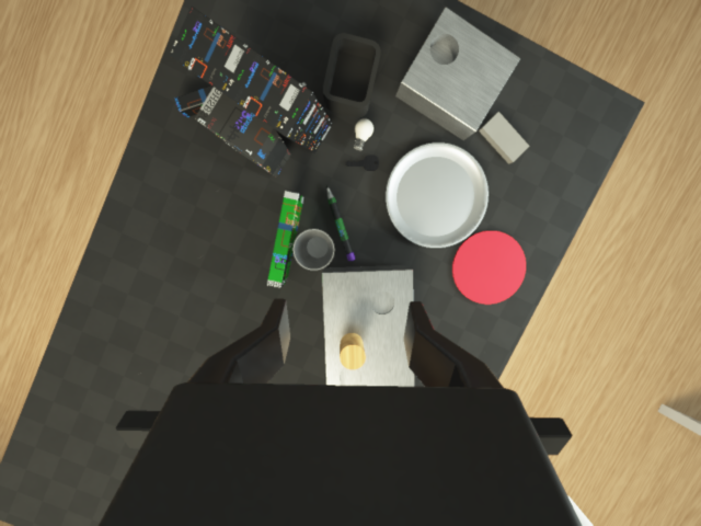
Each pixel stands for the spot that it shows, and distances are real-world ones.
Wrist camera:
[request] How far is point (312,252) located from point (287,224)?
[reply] 64 mm
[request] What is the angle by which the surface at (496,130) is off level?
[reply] 0°
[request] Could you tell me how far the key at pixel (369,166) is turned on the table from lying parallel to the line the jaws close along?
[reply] 2°
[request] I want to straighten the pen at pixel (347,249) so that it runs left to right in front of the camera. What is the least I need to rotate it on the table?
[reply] 71°
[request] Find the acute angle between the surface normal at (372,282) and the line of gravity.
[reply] 0°
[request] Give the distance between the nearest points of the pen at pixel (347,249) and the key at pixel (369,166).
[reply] 36 mm
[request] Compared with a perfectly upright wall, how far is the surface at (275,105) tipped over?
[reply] 80°
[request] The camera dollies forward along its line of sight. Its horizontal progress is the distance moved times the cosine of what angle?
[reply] 84°
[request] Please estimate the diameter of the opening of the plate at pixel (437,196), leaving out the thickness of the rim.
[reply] 132 mm
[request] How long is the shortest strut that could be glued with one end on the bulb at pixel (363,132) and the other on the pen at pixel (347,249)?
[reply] 58 mm
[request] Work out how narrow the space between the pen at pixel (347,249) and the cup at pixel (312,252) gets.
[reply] 17 mm
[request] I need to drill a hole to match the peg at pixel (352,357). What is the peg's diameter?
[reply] 29 mm
